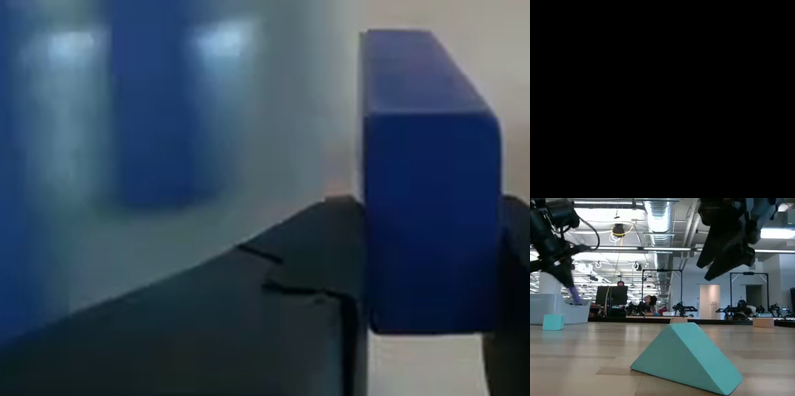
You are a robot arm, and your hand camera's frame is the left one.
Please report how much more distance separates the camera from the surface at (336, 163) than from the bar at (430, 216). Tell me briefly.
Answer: by 12.8 centimetres
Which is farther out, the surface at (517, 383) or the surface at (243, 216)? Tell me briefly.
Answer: The farther one is the surface at (243, 216).
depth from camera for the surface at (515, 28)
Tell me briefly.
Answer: It's 23.2 centimetres away.
